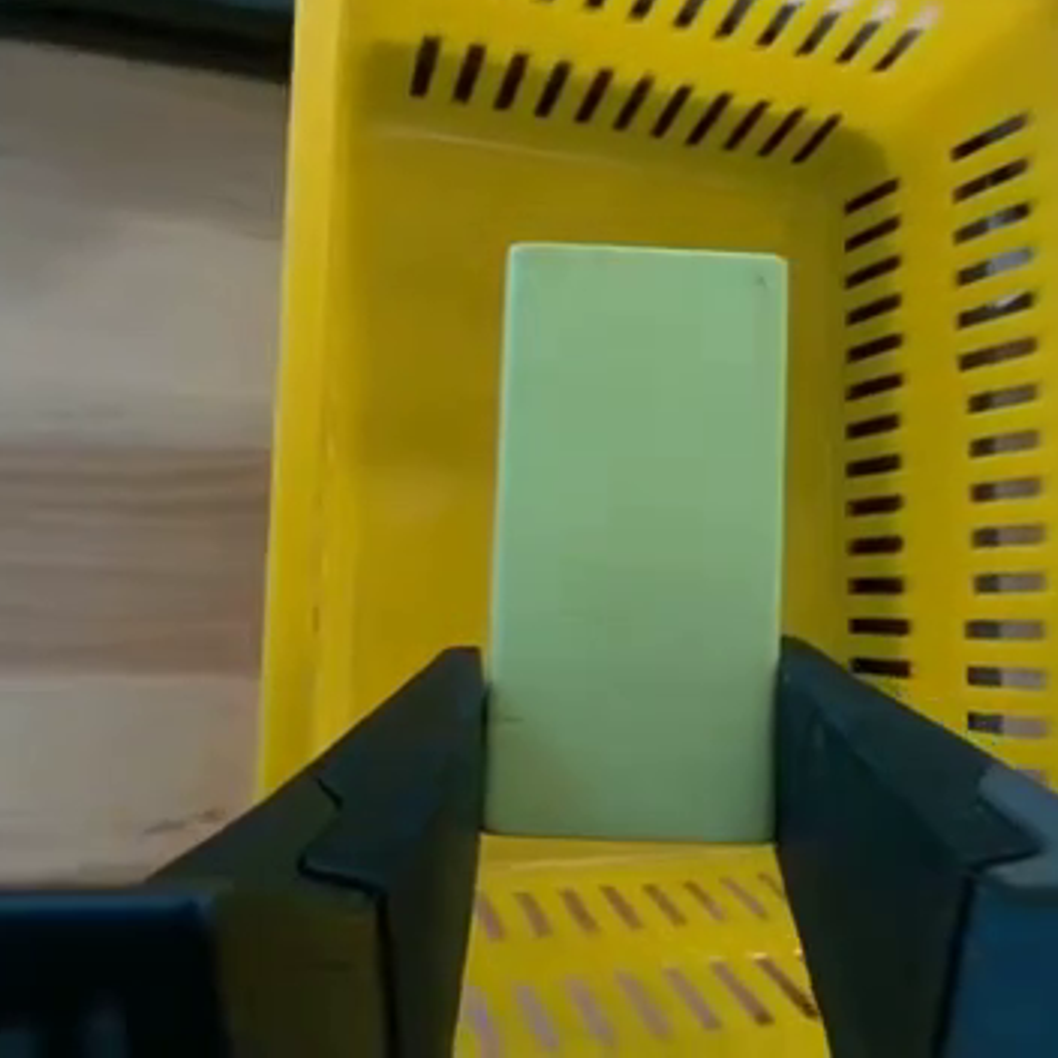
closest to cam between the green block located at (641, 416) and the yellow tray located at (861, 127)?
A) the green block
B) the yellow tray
A
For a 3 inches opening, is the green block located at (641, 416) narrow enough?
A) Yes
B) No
A
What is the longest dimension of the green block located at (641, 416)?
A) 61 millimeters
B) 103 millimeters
A
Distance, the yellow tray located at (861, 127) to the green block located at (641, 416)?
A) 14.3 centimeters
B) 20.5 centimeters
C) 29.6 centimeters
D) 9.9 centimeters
D
